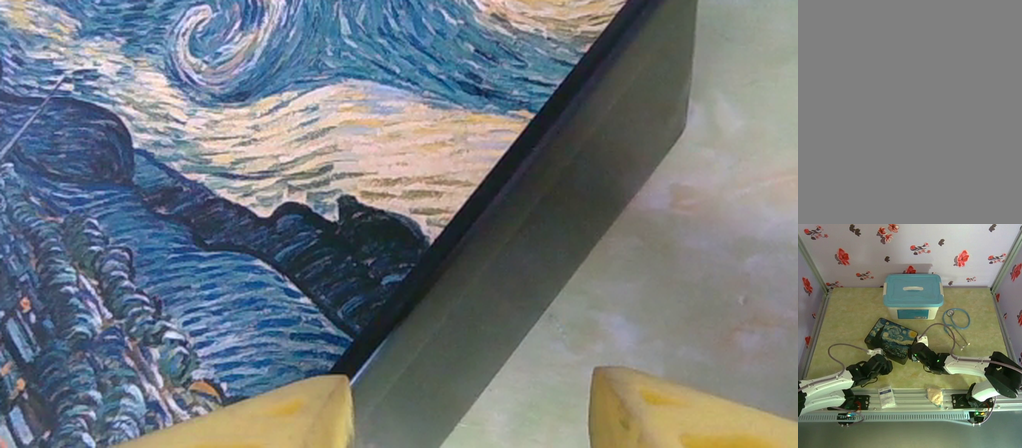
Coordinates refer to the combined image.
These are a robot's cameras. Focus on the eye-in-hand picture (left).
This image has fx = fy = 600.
The separation between the fingertips and the starry-night box near (272, 89) measures 7.1 cm.
